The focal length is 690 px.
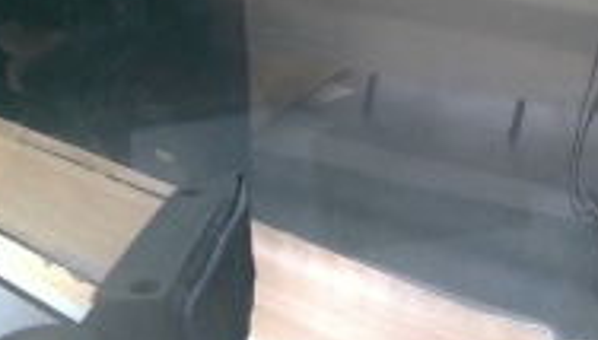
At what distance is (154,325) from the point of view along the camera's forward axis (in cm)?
7.0

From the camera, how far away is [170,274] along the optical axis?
73mm

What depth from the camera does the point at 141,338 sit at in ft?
0.231

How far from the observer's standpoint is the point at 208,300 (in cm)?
7.6

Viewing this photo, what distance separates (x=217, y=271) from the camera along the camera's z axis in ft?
0.259

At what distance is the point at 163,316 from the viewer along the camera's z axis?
0.070 meters
